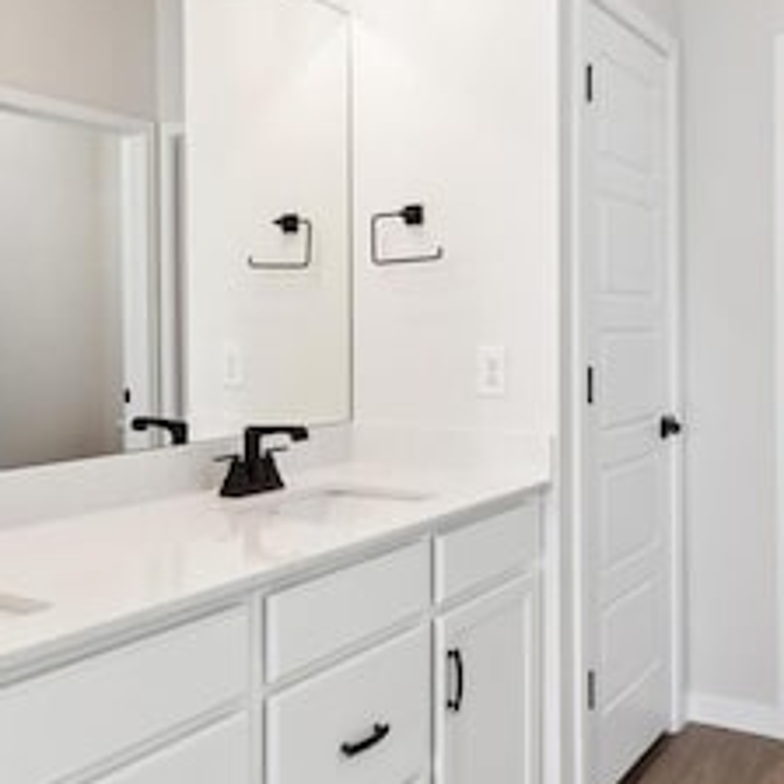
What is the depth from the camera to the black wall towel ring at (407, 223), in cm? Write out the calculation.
Opposite edges: (368, 249), (445, 249)
True span across the view ≈ 18.8 cm
Apparent span = 445 - 368 = 77 px
Focal length ≈ 1090 px
Depth = focal length × true span / apparent span = 1090 × 18.8 / 77 = 266.1 cm
